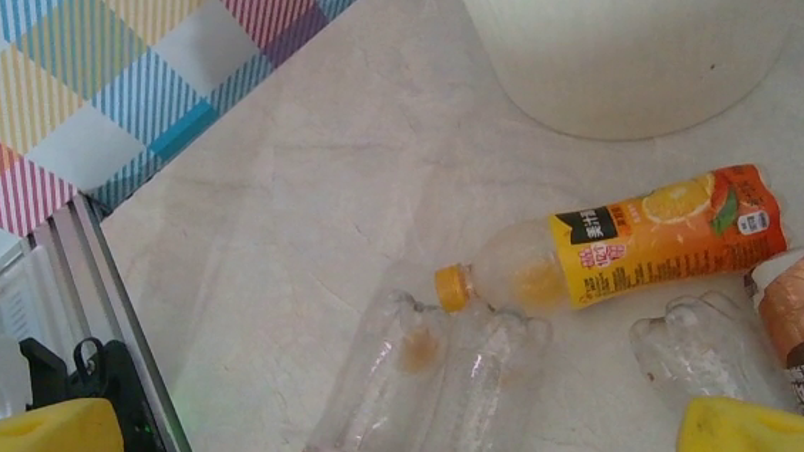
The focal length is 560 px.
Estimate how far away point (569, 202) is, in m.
0.410
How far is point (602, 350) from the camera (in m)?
0.356
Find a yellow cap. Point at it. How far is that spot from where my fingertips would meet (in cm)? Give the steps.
Where the fingertips would meet: pixel (399, 428), depth ≈ 9.3 cm
Yellow cap: pixel (451, 290), depth ≈ 36.6 cm
Ahead = object depth - fingertip depth = 36.6 - 9.3 = 27.3 cm
Right of the fingertips ≈ 3.9 cm
Down from the fingertips ≈ 1.2 cm
Straight-line distance = √(ahead² + right² + down²) = √(27.3² + 3.9² + 1.2²) = 27.6 cm
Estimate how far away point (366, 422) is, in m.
0.381
